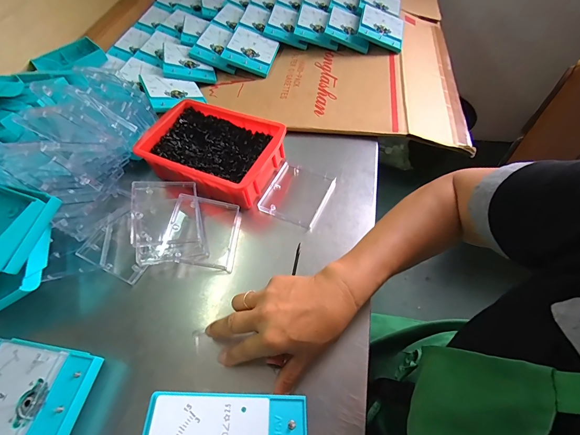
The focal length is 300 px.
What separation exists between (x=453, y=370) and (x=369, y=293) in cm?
9.0

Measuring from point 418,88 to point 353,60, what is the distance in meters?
0.14

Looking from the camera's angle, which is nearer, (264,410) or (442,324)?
(264,410)

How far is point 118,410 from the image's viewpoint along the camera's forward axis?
0.30 metres

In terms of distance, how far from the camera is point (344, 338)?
327 mm

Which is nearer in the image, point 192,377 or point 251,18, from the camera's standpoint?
point 192,377

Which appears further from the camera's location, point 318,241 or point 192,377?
point 318,241

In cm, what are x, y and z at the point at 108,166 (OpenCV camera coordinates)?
(-27.8, -7.8, 45.3)

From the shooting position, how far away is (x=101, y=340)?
1.145ft

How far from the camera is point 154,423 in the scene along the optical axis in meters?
0.19

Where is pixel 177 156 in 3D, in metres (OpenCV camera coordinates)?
(-0.173, -0.094, 0.455)

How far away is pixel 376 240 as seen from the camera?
1.054 feet

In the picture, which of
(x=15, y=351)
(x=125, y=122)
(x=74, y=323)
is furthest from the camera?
(x=125, y=122)

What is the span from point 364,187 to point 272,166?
146 mm

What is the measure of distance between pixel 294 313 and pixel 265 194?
21.7 centimetres

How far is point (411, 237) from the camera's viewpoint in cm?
32.0

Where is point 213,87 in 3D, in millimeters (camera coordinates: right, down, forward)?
(-153, -260, 590)

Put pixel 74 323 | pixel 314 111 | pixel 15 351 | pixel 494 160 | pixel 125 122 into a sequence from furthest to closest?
pixel 494 160 > pixel 314 111 > pixel 125 122 > pixel 74 323 > pixel 15 351

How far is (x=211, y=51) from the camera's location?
0.60 metres

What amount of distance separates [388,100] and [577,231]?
40.5cm

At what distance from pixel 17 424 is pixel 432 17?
1060mm

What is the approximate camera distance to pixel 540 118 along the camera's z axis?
0.79 meters

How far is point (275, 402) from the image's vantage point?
226 mm
